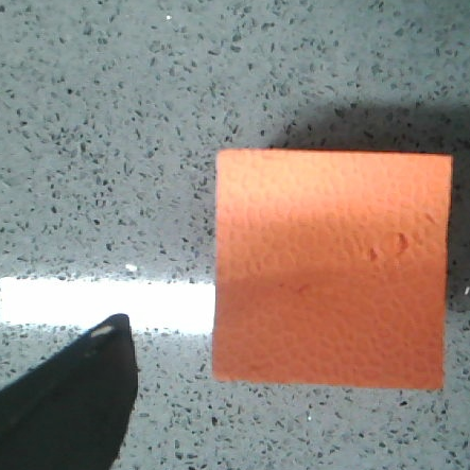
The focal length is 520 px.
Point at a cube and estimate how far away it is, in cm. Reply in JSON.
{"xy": [333, 266], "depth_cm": 13.3}
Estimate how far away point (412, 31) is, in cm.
19.0
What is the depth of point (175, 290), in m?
0.20
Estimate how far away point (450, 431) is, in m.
0.20
